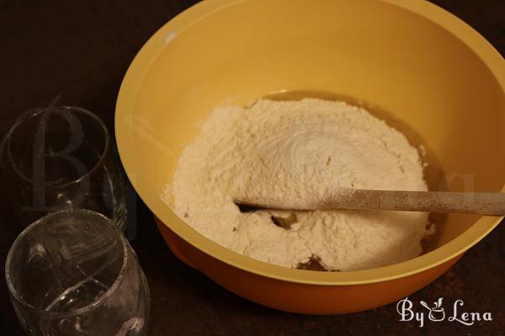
* **point (256,81) minus the glass rim near (87,306) depth:** 188 mm
* **range to the flour clump:** 615 mm
* **point (359,24)–the glass rim near (87,306) distance:** 292 mm
* **point (377,242) depth from viewpoint:** 609 mm
* **distance camera to point (359,24):** 690 mm
* **point (446,226) depth:** 623 mm
